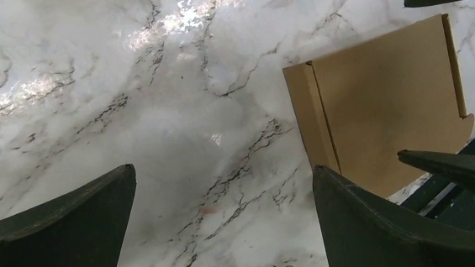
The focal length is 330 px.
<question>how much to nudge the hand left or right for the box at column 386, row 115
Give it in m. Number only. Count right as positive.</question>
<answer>0.105</answer>
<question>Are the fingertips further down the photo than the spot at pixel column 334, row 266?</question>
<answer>no</answer>
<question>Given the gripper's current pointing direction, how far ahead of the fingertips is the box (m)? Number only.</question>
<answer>0.066</answer>
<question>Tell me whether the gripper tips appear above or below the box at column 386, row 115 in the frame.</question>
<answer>below</answer>
